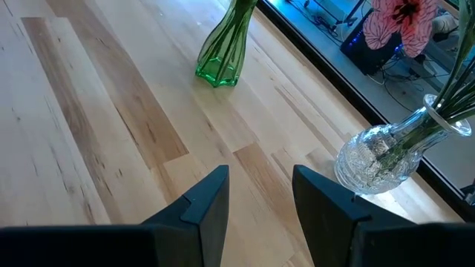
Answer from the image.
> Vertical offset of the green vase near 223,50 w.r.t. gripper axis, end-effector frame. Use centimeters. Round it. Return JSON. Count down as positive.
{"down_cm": -5}
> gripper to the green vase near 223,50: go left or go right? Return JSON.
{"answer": "left"}
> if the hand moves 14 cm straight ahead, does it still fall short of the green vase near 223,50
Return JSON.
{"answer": true}
